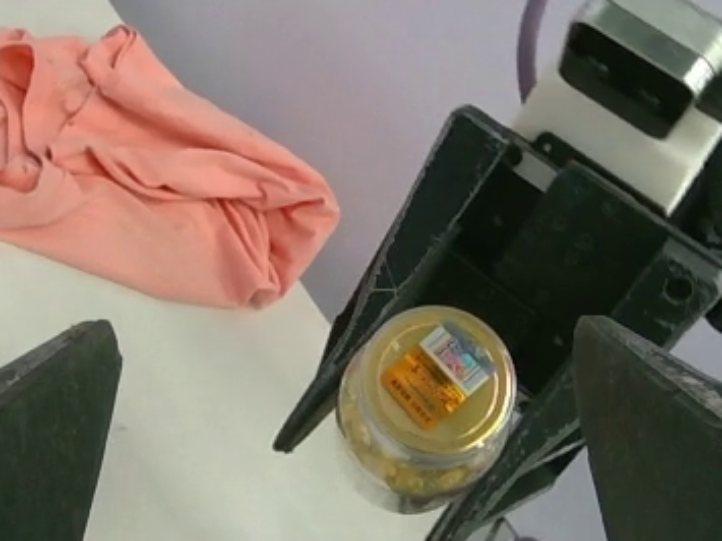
[request] Given the gripper's current pointing direction, how far ahead of the fingertips is the jar? Report lengths in millimeters. Return JSON.
[reply] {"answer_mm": 16}
[request] Camera view: the jar left or right of the gripper? Return JSON.
[reply] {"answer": "right"}
